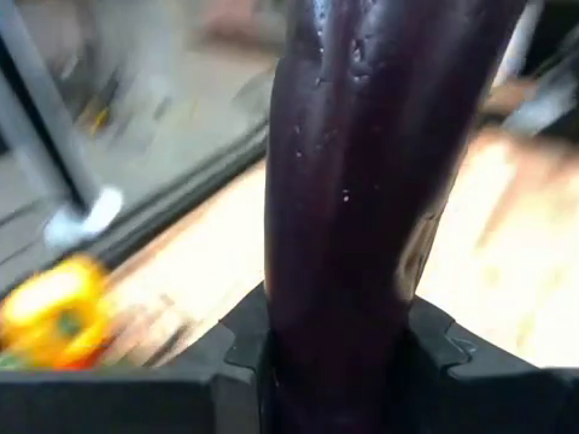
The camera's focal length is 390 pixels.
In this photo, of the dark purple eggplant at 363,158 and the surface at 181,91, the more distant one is the surface at 181,91.
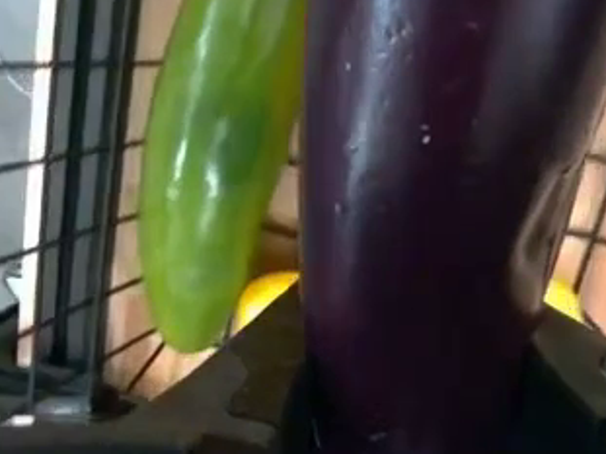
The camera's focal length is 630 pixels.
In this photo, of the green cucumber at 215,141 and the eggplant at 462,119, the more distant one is the green cucumber.
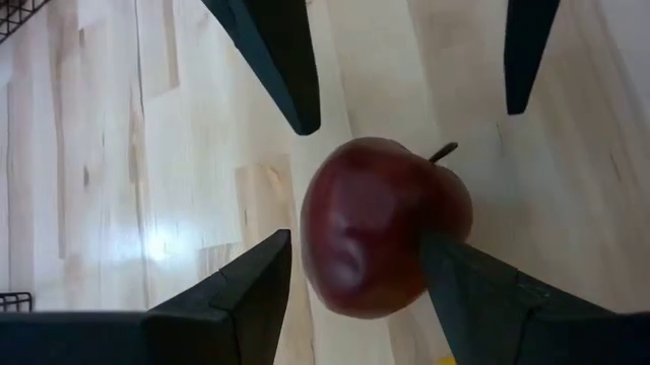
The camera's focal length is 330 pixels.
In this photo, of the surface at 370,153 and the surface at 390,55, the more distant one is the surface at 390,55.
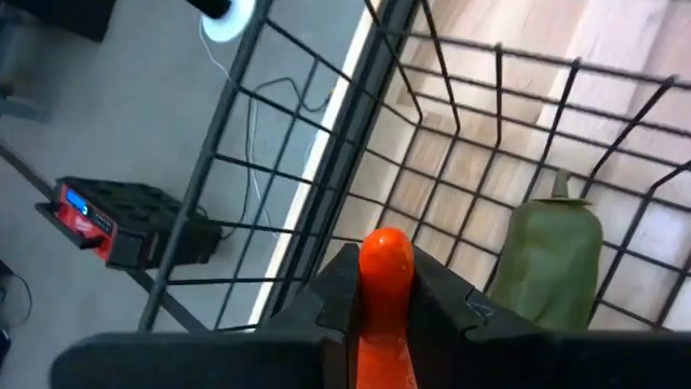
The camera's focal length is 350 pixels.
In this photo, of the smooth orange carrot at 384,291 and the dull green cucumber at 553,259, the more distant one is the dull green cucumber.
